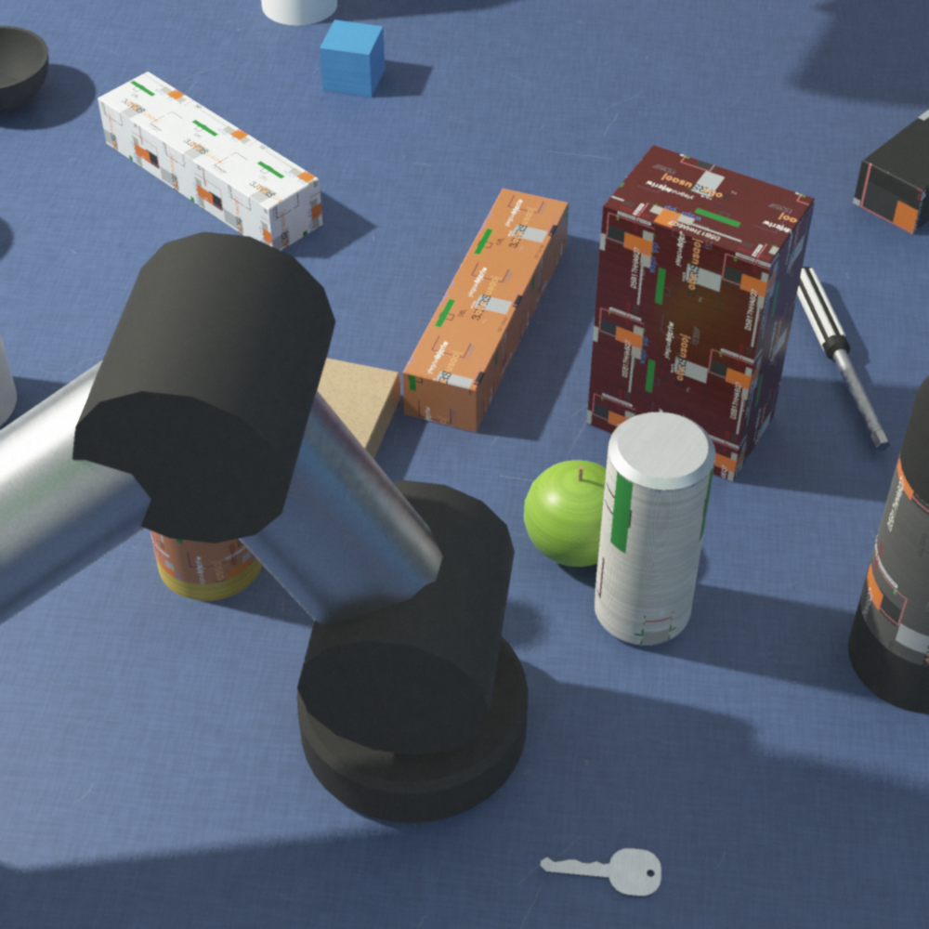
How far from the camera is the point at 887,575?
0.841 m

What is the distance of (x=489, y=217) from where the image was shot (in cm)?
111.0

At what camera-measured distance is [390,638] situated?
0.750 metres

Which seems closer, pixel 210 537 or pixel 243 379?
pixel 243 379

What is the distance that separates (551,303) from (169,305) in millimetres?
458

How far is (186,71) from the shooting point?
1.287 m

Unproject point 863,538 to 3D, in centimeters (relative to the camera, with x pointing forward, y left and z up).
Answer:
(97.1, -22.9, -4.2)

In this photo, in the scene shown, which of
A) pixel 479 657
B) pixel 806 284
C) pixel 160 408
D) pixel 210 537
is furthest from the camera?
pixel 806 284

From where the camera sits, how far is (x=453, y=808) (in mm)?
838

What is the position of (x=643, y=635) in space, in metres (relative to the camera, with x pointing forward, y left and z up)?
(0.908, -0.096, -0.092)

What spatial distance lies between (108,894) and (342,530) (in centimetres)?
23.1

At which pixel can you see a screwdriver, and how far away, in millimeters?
(838, 349), 1060 millimeters

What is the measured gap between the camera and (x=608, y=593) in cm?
89.9

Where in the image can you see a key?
(618, 871)

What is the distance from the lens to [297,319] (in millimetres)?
707

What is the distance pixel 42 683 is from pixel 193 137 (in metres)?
0.433

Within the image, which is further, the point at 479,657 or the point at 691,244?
the point at 691,244

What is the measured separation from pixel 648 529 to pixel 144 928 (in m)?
0.312

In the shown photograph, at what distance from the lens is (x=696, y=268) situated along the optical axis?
2.967 ft
